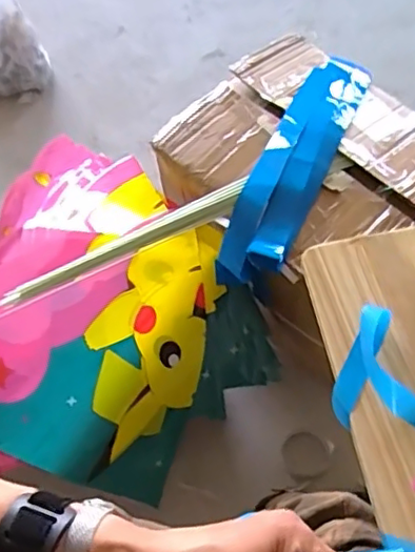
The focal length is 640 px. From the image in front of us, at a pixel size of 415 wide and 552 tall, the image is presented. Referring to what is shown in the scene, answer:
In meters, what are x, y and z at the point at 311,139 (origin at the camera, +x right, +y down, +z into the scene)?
(0.158, -0.208, 0.977)

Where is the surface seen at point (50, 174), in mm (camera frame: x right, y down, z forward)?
(-260, -169, 1093)

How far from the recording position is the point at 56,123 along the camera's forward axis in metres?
1.516

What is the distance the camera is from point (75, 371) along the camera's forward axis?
89.4cm

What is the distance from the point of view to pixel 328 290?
0.646m

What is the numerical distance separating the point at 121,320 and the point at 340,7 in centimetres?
120.9

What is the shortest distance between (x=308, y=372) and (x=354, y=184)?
1.160 feet

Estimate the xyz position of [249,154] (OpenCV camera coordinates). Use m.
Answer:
(0.064, -0.184, 0.979)

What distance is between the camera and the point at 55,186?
108.0 cm

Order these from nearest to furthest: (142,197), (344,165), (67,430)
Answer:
(67,430)
(344,165)
(142,197)

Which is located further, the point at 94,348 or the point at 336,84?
the point at 336,84

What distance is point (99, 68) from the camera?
63.40 inches

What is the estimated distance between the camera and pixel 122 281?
0.968m

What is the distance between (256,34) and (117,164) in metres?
0.750

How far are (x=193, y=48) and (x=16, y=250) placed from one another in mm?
880

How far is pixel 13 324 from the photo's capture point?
931 mm

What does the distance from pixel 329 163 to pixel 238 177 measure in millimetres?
145

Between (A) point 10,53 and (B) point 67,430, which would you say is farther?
(A) point 10,53

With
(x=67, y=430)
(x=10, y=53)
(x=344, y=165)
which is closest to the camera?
(x=67, y=430)

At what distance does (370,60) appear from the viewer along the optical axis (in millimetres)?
1598

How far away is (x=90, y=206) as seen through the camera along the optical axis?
1071 millimetres

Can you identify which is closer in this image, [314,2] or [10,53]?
[10,53]

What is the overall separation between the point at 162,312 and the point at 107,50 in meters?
0.942
